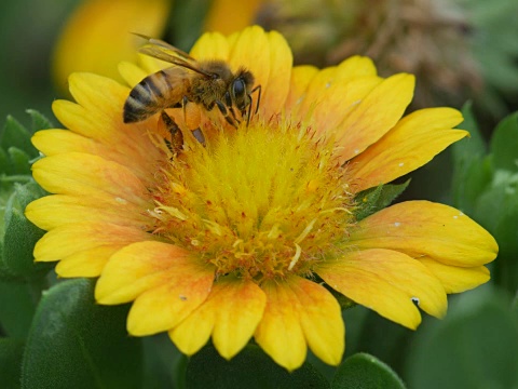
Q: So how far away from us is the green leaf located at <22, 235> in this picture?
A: 145 mm.
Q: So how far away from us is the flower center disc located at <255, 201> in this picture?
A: 152 mm.
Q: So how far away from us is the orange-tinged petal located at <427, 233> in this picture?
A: 145 mm.
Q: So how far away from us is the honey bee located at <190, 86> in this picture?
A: 162 mm.
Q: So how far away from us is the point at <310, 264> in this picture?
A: 149 mm.
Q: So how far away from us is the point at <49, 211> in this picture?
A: 142 mm.
